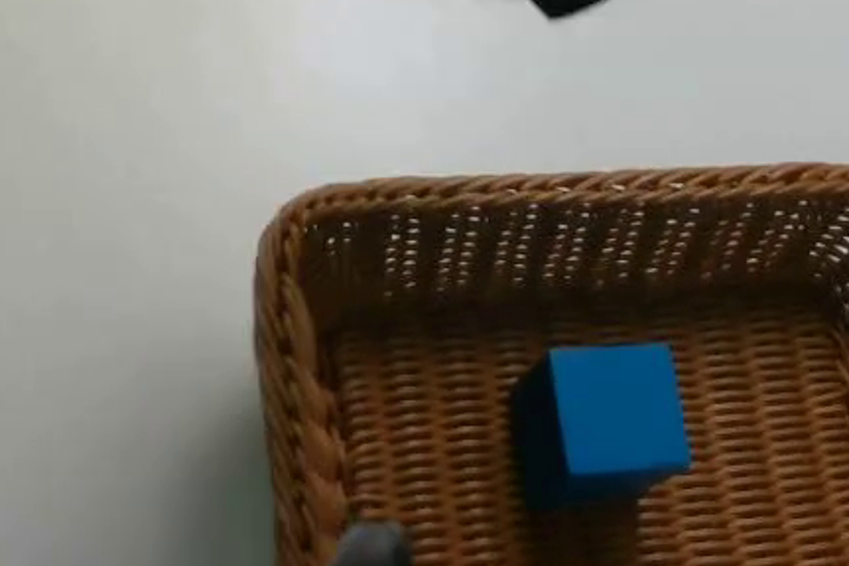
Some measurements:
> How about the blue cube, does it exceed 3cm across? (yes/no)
yes
